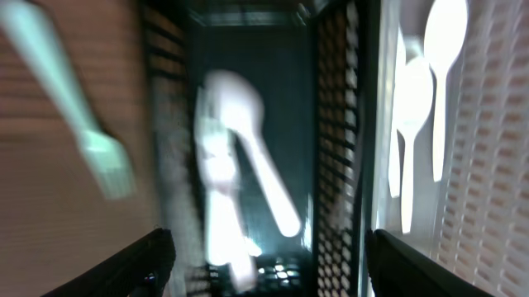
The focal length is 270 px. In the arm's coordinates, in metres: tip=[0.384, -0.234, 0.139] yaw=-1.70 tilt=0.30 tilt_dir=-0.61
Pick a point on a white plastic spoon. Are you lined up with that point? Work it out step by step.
White plastic spoon: pixel (240, 98)
Spot straight below the gripper: (241, 158)
Offset right in the picture ≈ -0.001 m
Offset up in the picture ≈ 0.050 m
Picture right, in the arm's axes = (cos(yaw), sin(yaw)) = (cos(-1.70), sin(-1.70)) = (-0.129, -0.992)
Picture up, in the arm's axes = (-sin(yaw), cos(yaw)) = (0.992, -0.129)
Move = offset right · picture right + offset up · picture up = -0.001 · (-0.129, -0.992) + 0.050 · (0.992, -0.129) = (0.050, -0.005) m
Target = tip + move = (0.384, -0.234) + (0.050, -0.005) = (0.434, -0.239) m
Distance to move = √(0.050² + (-0.005)²) = 0.050 m
Lined up (within 0.02 m)? 0.050 ≥ 0.02, so no
